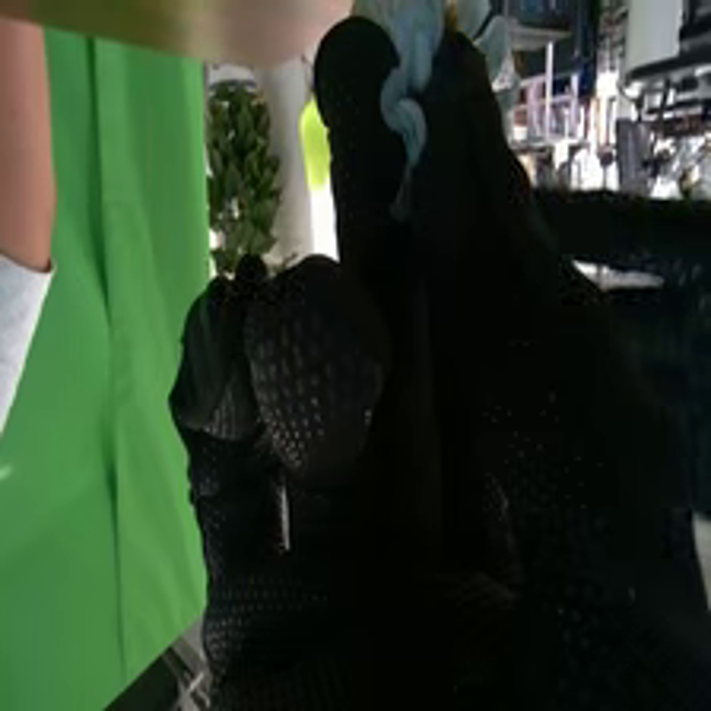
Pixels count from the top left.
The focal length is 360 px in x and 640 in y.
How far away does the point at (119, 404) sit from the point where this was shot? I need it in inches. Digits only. 49.1
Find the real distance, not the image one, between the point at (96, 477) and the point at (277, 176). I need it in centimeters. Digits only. 120.0
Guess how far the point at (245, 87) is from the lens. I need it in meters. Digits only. 1.892
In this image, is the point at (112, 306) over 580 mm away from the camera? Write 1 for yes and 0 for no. 1
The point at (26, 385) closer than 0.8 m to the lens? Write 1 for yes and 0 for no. 0
